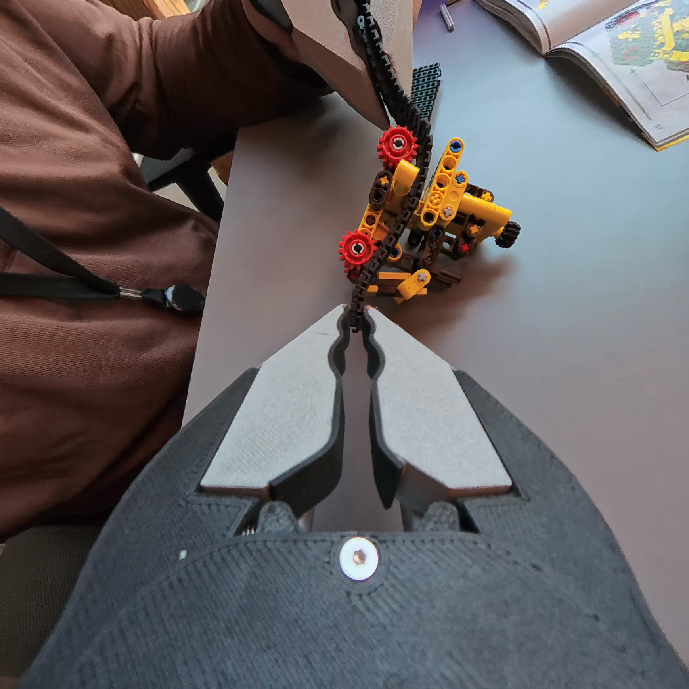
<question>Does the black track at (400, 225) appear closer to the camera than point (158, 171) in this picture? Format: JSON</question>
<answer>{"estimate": true}</answer>
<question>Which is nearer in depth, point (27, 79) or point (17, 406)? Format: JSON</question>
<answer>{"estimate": "point (17, 406)"}</answer>
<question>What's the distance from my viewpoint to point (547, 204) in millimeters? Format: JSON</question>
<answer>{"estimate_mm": 174}</answer>
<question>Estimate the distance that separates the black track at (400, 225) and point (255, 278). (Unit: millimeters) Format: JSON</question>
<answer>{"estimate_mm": 140}</answer>
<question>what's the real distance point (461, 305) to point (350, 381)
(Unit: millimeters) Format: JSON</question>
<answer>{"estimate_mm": 74}</answer>
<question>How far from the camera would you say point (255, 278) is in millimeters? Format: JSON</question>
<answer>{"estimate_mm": 244}</answer>
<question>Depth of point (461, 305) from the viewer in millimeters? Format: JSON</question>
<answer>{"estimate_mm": 172}</answer>
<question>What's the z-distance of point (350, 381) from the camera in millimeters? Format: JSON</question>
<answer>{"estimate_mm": 180}</answer>
